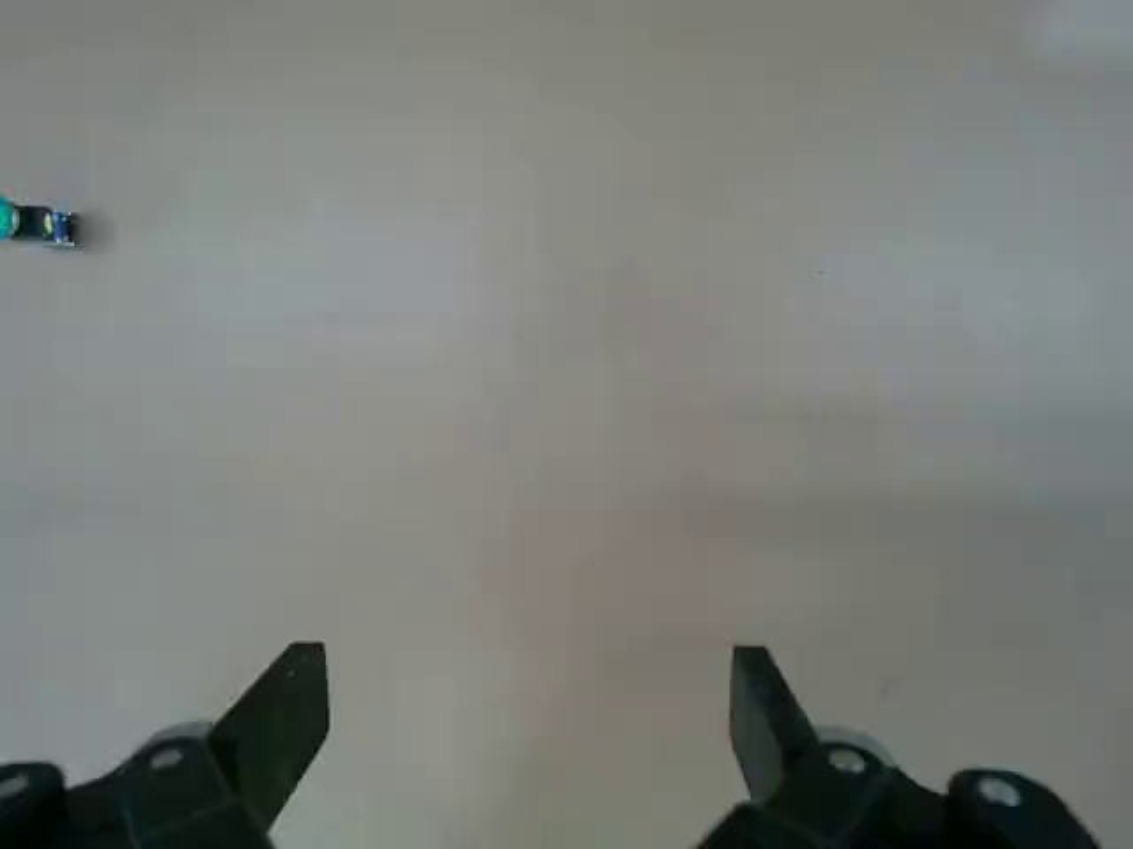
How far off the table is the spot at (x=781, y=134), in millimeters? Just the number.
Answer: 0
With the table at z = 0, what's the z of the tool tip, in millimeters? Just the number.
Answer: 469
